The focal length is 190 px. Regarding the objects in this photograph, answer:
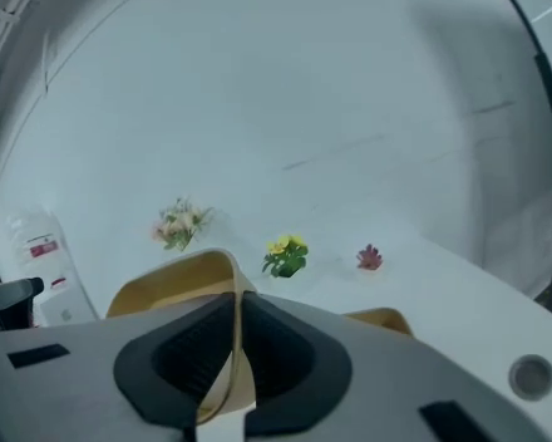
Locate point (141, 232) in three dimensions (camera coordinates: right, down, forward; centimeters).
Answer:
(-48.9, 5.8, 58.6)

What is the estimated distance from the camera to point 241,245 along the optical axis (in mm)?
570

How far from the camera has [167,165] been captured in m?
0.523

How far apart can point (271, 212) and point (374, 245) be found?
0.318 m

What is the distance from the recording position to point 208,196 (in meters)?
0.540

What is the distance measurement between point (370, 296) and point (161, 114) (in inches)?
35.52

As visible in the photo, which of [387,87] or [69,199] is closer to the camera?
[387,87]

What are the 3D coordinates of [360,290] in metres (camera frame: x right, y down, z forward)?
(0.265, 0.219, 0.573)

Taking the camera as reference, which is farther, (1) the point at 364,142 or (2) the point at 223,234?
(2) the point at 223,234

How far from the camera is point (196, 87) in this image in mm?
457

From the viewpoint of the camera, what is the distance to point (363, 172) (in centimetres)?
49.7

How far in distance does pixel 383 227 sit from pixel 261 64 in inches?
23.29

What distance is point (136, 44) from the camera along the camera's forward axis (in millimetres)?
410

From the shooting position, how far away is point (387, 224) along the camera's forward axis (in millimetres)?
528

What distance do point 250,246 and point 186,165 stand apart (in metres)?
0.323

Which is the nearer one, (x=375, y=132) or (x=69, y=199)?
(x=375, y=132)

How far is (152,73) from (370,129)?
0.744 metres

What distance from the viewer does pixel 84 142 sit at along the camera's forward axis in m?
0.515

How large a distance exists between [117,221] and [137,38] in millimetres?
765

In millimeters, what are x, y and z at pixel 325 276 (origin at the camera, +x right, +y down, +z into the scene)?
(152, 170, 575)

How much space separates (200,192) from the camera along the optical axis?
1.767 ft
